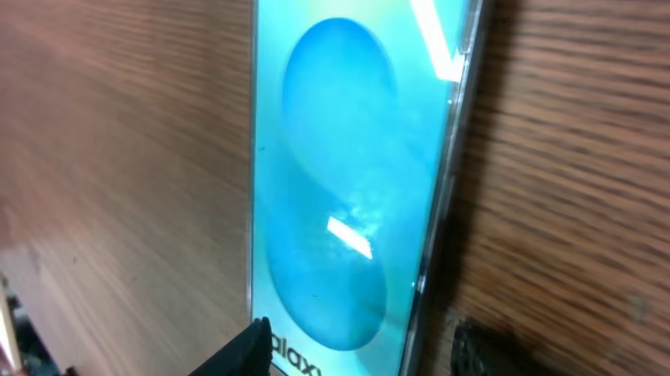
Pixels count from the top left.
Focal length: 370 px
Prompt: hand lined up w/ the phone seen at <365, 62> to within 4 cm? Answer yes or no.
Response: No

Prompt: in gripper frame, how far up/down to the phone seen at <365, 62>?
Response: 6.5 cm up

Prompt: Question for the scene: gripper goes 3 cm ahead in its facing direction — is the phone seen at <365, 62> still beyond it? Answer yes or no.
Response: No

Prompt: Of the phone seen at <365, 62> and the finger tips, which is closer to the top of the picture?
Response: The phone seen at <365, 62>

